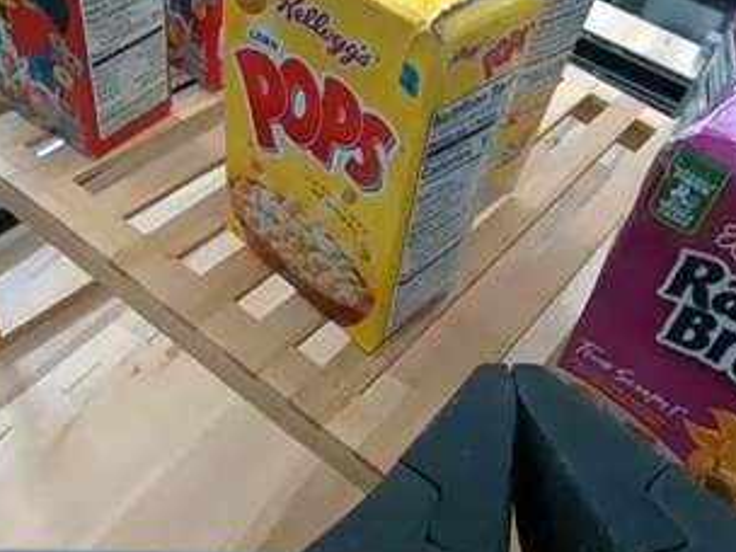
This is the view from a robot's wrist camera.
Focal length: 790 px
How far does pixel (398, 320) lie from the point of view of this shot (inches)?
10.0
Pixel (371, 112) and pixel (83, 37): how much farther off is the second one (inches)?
2.2
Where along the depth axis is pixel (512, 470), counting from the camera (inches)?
2.9
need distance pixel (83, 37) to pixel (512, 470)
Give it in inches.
8.8
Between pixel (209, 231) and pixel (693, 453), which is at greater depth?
pixel (209, 231)
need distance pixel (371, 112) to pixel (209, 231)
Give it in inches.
4.3
